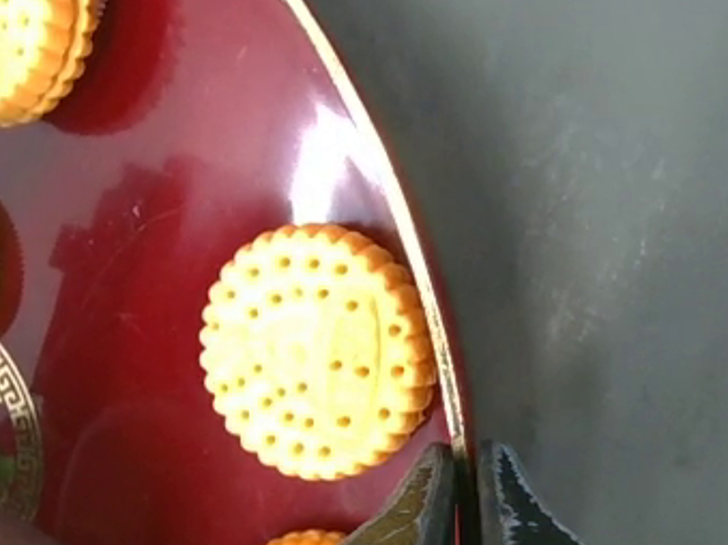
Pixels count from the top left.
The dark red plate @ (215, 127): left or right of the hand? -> left
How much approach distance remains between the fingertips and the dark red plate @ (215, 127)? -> 2.2 in
